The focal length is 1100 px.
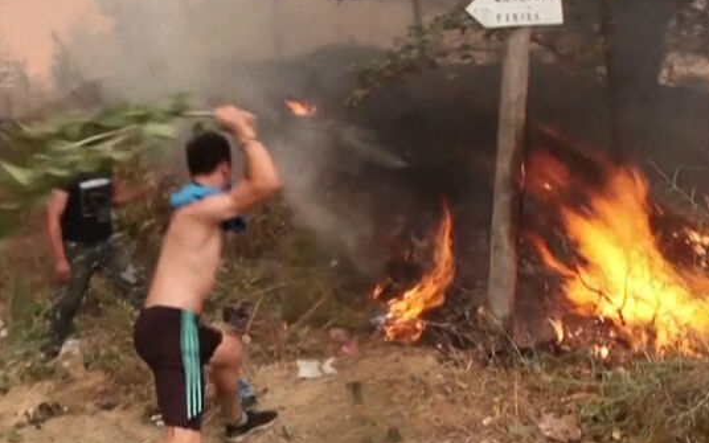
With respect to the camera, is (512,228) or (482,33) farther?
(482,33)

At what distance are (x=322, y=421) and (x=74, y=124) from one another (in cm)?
210

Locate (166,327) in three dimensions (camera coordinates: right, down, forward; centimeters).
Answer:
(-76, 43, 441)

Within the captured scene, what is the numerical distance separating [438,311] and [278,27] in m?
3.56

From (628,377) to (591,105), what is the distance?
4022mm

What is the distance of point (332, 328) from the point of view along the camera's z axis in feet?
22.2

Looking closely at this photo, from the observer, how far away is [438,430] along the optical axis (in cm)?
515

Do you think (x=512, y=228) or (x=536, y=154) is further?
(x=536, y=154)

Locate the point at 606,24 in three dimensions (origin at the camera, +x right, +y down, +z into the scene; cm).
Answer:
(179, -140, 796)

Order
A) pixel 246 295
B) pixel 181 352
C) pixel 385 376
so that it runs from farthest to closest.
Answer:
pixel 246 295, pixel 385 376, pixel 181 352

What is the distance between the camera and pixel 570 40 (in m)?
8.38

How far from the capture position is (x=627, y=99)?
8.58 m

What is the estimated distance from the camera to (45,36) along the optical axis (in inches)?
369

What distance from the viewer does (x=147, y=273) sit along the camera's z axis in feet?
24.0

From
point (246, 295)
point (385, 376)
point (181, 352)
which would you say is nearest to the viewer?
point (181, 352)

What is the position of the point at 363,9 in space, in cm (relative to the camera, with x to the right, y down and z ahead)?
(7, -169, 890)

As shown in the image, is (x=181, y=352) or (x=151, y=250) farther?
(x=151, y=250)

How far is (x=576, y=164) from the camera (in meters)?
8.00

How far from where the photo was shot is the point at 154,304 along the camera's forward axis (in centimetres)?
446

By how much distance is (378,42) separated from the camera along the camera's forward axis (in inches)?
346

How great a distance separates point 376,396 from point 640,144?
3687 mm

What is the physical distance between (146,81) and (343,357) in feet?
12.2

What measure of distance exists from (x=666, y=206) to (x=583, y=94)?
163 cm
